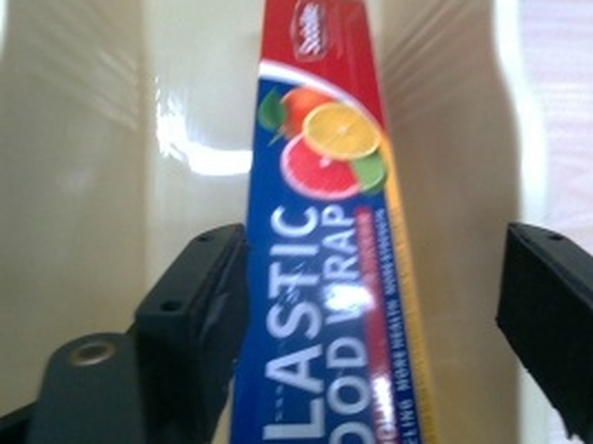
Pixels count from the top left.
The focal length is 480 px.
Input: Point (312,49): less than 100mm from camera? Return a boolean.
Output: false
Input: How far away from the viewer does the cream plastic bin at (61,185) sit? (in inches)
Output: It's about 7.2in away.
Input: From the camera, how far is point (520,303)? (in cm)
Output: Somewhere near 9.6cm.
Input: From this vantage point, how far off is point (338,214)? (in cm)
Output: 15.9cm, roughly.
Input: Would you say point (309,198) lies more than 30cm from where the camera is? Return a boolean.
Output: false
